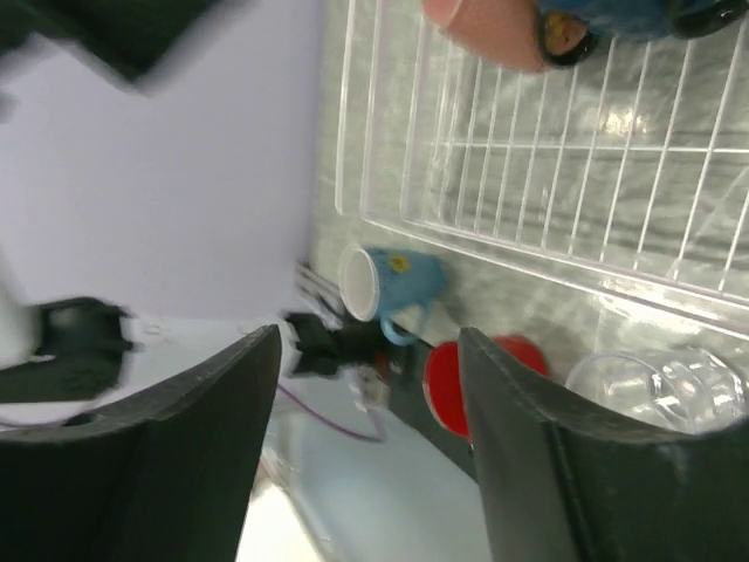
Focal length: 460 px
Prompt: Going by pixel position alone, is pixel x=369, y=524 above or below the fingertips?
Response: Pixel x=369, y=524 appears below the fingertips in the photo.

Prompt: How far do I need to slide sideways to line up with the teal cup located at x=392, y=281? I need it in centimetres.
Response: The off-center distance of the teal cup located at x=392, y=281 from the gripper centerline is 1.3 cm to the right.

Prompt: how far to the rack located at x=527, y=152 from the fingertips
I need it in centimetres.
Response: From the end effector fingertips to the rack located at x=527, y=152 it is 35.1 cm.

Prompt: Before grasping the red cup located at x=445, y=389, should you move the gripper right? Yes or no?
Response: yes

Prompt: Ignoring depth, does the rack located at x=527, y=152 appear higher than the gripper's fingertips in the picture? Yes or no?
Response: Yes.

